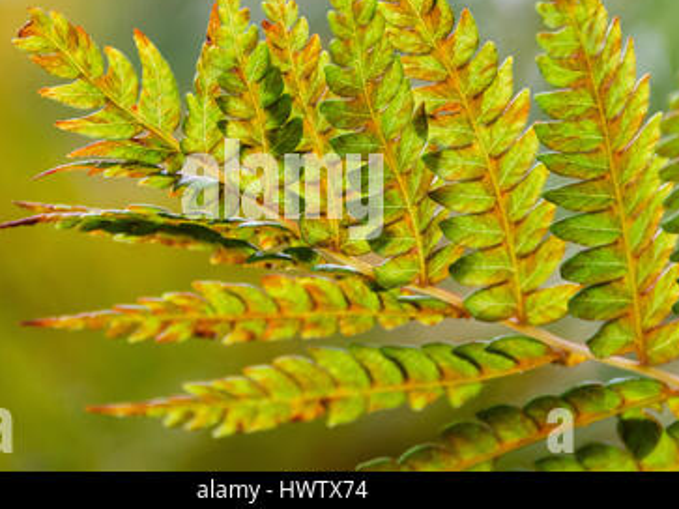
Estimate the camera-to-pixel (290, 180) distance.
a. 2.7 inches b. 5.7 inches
b
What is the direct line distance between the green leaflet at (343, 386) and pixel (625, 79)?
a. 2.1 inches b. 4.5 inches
a
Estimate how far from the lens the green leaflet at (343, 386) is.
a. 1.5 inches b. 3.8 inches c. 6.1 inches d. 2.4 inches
c
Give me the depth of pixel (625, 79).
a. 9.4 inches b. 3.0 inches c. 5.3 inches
c
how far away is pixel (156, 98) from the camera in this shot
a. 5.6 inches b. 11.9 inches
a
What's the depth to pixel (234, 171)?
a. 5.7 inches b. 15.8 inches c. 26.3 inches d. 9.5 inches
a
